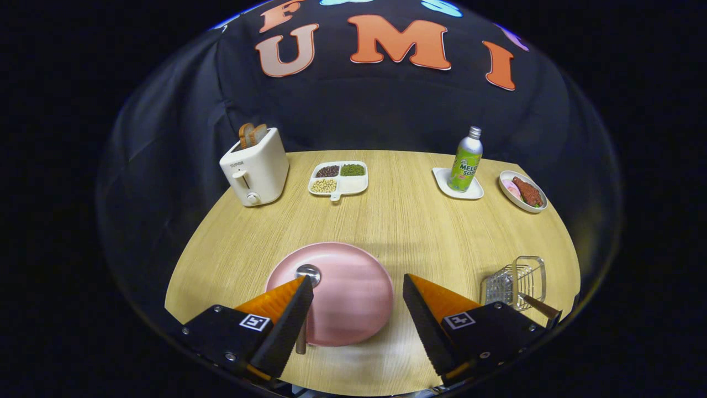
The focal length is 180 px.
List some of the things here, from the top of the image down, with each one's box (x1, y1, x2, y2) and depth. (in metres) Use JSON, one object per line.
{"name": "bread slice", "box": [246, 124, 267, 146], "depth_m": 0.384}
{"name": "green soda bottle", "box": [447, 126, 483, 192], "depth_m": 0.348}
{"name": "white toaster", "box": [219, 128, 289, 207], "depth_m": 0.372}
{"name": "white divided tray", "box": [308, 161, 368, 202], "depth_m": 0.467}
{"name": "white divided tray", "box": [432, 167, 484, 200], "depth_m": 0.499}
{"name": "pink plate", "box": [266, 242, 393, 347], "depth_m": 0.249}

